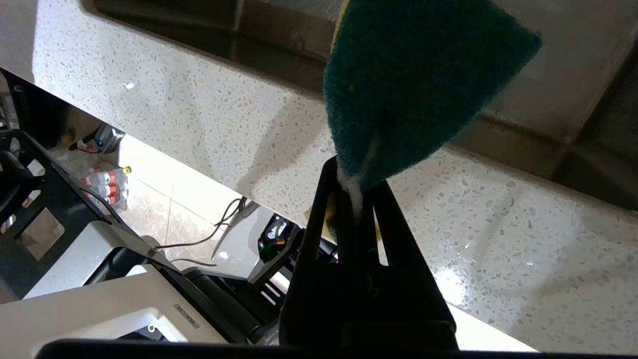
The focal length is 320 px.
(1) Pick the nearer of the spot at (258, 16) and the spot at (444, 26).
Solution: The spot at (444, 26)
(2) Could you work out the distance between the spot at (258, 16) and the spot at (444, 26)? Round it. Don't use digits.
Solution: Forty-five centimetres
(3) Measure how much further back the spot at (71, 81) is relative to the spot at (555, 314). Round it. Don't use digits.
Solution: Fifteen centimetres
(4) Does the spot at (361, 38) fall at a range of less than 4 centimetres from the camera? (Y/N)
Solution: N
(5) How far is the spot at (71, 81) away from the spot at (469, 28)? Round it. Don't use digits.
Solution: Forty-one centimetres
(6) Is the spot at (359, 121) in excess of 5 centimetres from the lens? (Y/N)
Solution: Y
